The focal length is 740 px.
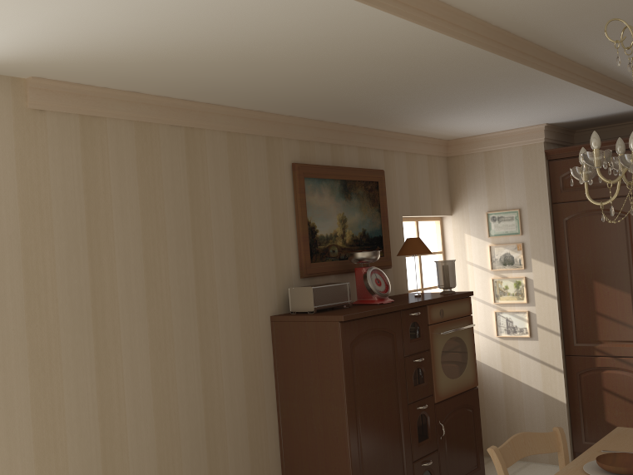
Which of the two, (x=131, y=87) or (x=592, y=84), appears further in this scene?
(x=592, y=84)

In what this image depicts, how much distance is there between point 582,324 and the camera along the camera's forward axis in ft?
17.7

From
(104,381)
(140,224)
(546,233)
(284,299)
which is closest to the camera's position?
(104,381)

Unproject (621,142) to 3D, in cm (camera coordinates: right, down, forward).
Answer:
(112, -35, 276)

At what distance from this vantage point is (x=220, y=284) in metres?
3.85

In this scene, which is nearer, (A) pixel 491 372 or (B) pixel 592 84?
(B) pixel 592 84

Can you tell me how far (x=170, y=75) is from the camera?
3.18 metres

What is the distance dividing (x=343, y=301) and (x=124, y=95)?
1726 mm

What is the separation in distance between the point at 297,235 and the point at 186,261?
35.0 inches

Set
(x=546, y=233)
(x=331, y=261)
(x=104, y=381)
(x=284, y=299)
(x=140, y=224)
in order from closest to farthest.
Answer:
(x=104, y=381)
(x=140, y=224)
(x=284, y=299)
(x=331, y=261)
(x=546, y=233)

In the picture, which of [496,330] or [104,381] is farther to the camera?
[496,330]

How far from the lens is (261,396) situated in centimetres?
404

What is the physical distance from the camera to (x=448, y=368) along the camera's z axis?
472cm

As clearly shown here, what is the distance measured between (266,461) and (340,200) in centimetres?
167

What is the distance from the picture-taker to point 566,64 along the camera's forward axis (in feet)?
13.0

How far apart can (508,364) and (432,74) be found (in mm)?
2902

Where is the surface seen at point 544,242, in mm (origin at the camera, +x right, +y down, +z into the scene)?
(1675, 36, 5513)

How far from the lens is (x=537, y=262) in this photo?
5550 mm

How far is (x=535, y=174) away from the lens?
5.54 meters

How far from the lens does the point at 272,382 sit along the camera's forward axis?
162 inches

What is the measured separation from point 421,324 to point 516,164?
70.3 inches

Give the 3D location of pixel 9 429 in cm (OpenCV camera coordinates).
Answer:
(-121, 76, 287)

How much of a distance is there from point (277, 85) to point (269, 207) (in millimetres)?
875
